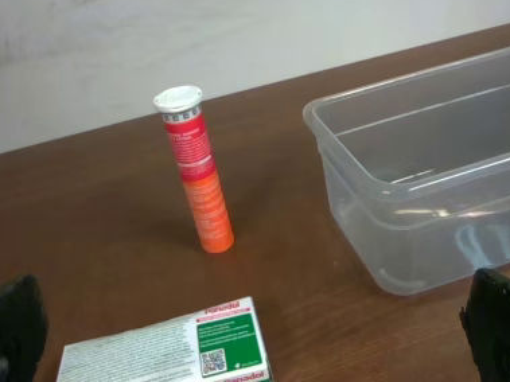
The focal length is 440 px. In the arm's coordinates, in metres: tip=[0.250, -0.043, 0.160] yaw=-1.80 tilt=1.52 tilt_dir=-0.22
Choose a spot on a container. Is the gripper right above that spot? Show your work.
Container: pixel (456, 155)
Spot straight below the gripper: below the image
Offset right in the image ≈ 0.153 m
Offset up in the image ≈ 0.269 m
Image right, in the arm's axes = (cos(yaw), sin(yaw)) = (cos(-1.80), sin(-1.80)) = (-0.227, -0.974)
Image up, in the arm's axes = (-sin(yaw), cos(yaw)) = (0.974, -0.227)
Move = offset right × image right + offset up × image up = 0.153 × (-0.227, -0.974) + 0.269 × (0.974, -0.227) = (0.227, -0.210) m
New position = tip + move = (0.250, -0.043) + (0.227, -0.210) = (0.477, -0.253) m
Distance to move = √(0.227² + (-0.210)²) = 0.309 m
Lined up (within 0.02 m)? 0.309 ≥ 0.02, so no
